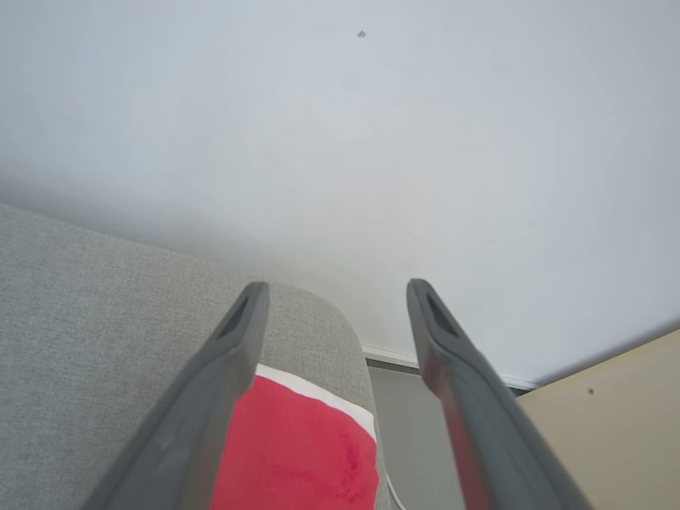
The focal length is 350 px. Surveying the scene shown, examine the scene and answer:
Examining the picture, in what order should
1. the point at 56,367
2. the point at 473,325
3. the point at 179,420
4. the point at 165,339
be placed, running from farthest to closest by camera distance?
the point at 473,325 → the point at 165,339 → the point at 56,367 → the point at 179,420

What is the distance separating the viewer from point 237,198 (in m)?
0.40

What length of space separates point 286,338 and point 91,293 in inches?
5.88

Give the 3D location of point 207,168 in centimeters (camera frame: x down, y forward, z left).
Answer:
(-8.9, 37.1, 13.7)

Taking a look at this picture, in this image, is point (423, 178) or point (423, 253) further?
point (423, 253)

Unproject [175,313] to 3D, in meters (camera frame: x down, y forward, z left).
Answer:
(0.045, 0.263, 0.125)

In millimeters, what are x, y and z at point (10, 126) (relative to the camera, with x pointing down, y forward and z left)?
(-120, 325, 306)

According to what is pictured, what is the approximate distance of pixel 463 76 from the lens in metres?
0.33

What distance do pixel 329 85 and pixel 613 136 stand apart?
0.32 meters

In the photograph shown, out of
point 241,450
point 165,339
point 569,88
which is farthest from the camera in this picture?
point 569,88

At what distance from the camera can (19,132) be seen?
1.078ft

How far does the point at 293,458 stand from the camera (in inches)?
7.63

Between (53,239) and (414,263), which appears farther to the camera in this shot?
(414,263)

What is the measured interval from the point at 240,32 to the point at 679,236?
65.2cm

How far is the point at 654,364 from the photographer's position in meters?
0.69

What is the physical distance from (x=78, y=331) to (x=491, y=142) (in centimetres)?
40.2

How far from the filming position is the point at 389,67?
318 mm

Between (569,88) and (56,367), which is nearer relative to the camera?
(56,367)

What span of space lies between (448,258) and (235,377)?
17.79 inches

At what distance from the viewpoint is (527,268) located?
0.53 metres

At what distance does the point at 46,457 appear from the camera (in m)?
0.17

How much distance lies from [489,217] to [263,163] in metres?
0.29

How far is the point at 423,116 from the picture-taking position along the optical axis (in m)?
0.35
